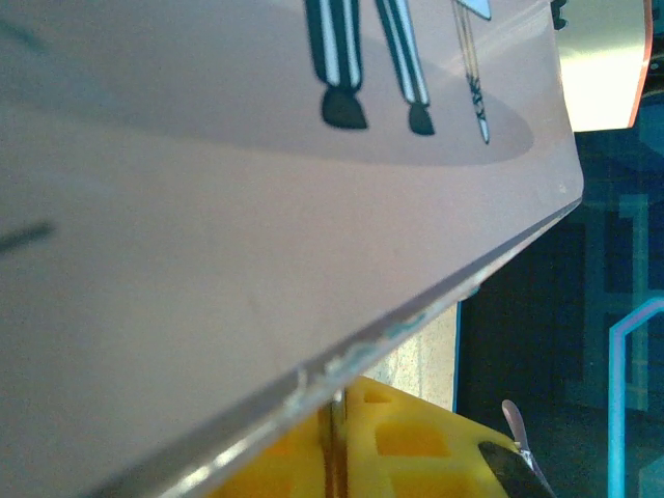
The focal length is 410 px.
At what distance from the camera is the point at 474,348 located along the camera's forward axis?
651 millimetres

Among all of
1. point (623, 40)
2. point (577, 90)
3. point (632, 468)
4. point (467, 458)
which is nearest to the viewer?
point (467, 458)

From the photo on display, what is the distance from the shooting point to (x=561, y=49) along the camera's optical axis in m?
0.390

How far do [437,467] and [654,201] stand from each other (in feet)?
2.187

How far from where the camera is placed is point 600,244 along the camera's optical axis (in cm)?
58.1

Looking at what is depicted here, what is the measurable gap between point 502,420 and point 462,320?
16.3 centimetres

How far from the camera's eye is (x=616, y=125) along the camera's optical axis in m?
0.439

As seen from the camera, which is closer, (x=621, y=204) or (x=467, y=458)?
(x=467, y=458)

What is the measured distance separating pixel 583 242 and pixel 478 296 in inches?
6.75

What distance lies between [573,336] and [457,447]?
629mm

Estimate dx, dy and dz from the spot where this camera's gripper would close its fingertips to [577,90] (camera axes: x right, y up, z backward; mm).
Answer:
(250, 195, -315)

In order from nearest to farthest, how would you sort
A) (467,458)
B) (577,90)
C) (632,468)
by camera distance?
(467,458)
(577,90)
(632,468)

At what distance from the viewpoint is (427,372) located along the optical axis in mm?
471

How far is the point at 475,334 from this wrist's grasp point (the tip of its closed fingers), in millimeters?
615

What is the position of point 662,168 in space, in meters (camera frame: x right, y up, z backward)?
(0.459, 0.111, -0.555)

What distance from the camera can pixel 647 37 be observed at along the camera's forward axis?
356mm

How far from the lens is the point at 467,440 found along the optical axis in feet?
0.205

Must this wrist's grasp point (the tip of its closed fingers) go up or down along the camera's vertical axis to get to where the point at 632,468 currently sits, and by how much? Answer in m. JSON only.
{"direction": "down", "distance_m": 0.259}

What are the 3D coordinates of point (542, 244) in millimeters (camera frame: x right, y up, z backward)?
(324, 6, -619)

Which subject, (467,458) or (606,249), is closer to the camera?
(467,458)

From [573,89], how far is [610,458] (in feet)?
1.601

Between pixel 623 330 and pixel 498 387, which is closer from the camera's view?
pixel 623 330

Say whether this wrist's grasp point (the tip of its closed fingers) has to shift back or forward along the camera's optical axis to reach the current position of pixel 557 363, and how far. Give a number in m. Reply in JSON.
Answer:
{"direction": "forward", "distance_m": 0.497}

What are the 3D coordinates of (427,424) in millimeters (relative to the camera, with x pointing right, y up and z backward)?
(17, -30, -69)

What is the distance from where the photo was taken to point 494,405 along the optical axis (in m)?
0.626

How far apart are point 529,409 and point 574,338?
12.5cm

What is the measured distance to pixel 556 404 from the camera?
585 millimetres
